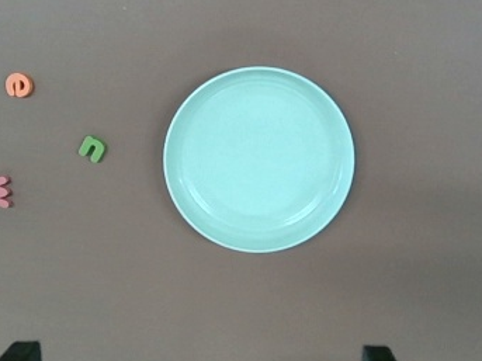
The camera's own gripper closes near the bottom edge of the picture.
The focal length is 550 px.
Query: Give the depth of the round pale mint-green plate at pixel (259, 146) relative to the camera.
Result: 22.8 inches
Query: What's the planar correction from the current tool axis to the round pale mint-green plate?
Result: Right: 1.3 inches, then up: 1.0 inches
